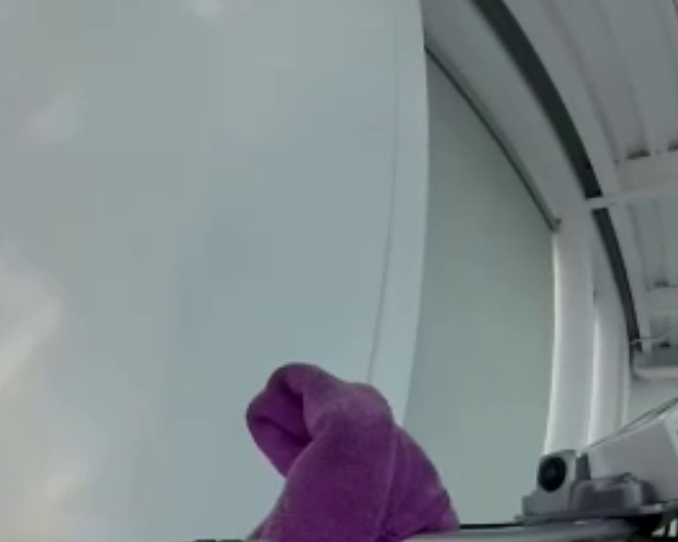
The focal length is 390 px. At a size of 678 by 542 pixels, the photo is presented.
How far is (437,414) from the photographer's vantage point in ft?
3.193

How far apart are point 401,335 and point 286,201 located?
27.5 centimetres

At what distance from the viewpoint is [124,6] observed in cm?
36.8

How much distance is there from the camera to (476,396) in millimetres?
1180

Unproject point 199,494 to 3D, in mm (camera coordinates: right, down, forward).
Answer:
(-125, 214, 312)

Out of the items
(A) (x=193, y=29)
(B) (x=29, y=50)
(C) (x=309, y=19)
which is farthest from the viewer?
(C) (x=309, y=19)

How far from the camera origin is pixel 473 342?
120.8 cm

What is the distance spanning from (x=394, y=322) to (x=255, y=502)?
1.095ft

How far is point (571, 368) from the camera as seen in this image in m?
1.998

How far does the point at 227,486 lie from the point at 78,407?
174 mm

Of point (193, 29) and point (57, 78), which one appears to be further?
point (193, 29)

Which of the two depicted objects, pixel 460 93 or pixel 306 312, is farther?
pixel 460 93

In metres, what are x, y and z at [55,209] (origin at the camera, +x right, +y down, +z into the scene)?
(-0.233, -0.064, 0.274)

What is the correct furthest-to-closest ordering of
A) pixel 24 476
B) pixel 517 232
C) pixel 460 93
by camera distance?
pixel 517 232, pixel 460 93, pixel 24 476

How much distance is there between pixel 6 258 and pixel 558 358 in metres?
2.359

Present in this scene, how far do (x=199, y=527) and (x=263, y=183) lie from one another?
384 millimetres

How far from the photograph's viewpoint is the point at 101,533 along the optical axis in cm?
23.5

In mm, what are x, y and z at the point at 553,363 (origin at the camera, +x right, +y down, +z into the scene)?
(1159, 441, 2036)

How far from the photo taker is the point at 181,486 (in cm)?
30.1

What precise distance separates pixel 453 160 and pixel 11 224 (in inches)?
51.58

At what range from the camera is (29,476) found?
0.206 metres

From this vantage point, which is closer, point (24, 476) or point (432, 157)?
point (24, 476)

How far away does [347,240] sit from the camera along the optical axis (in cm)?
54.6
